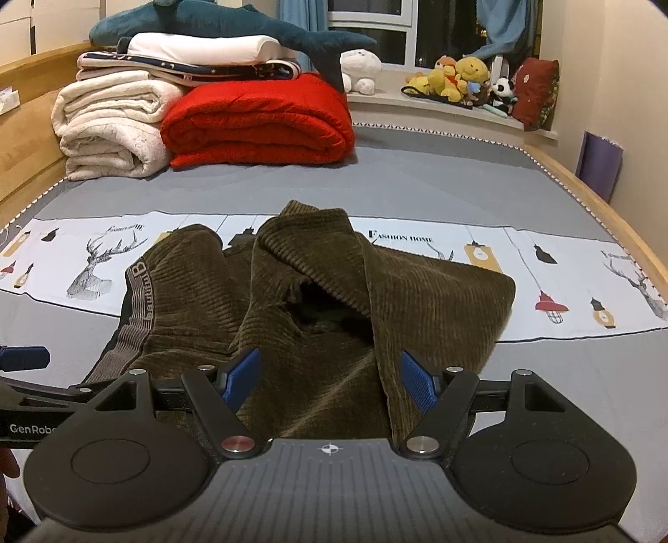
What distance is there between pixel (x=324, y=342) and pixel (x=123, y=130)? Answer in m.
That's roughly 0.938 m.

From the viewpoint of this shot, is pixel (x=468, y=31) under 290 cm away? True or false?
True

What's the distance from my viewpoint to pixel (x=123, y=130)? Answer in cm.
It's roughly 75.3 cm from the lens.

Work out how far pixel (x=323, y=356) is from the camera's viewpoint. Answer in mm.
Close to 366 mm.

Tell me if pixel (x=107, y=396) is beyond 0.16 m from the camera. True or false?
False

